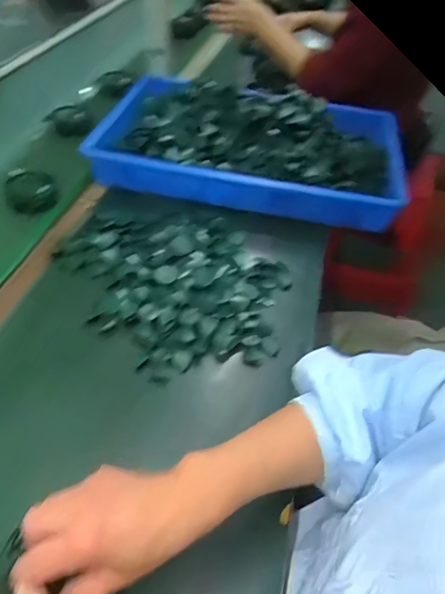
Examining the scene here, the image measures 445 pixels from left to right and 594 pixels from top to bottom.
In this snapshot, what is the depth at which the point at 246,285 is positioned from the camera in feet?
2.170

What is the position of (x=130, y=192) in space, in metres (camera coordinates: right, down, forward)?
(-0.164, -0.187, 0.818)

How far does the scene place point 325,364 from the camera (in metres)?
0.434

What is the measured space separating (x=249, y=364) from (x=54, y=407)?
0.789ft

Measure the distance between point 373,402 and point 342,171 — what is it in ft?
1.951

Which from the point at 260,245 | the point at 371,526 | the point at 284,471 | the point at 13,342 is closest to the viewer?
the point at 371,526

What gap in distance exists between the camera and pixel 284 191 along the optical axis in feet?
2.418

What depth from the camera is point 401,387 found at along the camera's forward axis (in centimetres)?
38.7

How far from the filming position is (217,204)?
2.570 ft

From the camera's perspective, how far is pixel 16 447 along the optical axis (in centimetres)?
52.5

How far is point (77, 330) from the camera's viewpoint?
22.24 inches

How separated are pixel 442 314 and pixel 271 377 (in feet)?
4.400

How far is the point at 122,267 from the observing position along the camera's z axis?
0.668m

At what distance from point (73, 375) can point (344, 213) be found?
0.499 m

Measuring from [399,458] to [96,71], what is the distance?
49.94 inches

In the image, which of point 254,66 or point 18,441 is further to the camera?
point 254,66

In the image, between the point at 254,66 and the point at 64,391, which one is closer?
the point at 64,391

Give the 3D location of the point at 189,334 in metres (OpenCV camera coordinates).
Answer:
(-0.043, 0.048, 0.588)

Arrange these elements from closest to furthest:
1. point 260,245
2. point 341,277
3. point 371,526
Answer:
1. point 371,526
2. point 260,245
3. point 341,277

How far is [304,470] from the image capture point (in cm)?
40.8

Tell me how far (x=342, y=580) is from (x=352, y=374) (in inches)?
6.44

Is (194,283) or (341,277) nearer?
(194,283)

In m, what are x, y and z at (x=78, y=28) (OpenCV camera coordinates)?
(-0.381, -0.709, 1.207)
